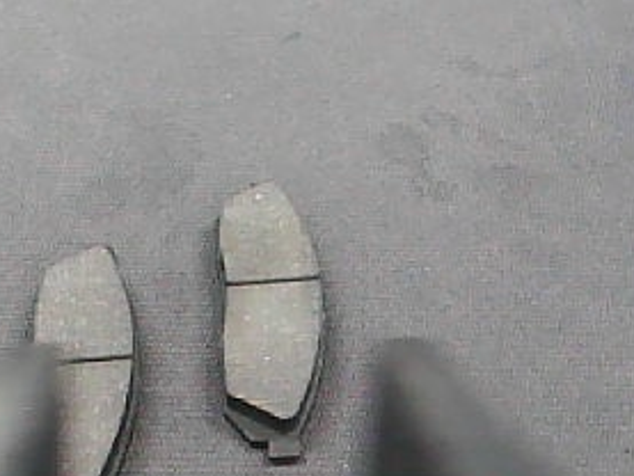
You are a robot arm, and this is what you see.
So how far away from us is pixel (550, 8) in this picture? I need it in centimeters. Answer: 51.8
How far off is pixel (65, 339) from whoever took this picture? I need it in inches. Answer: 14.7
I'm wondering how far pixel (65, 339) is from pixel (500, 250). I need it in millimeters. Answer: 160
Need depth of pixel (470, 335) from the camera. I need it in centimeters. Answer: 39.6
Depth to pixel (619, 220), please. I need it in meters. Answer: 0.433
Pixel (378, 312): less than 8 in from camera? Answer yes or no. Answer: No
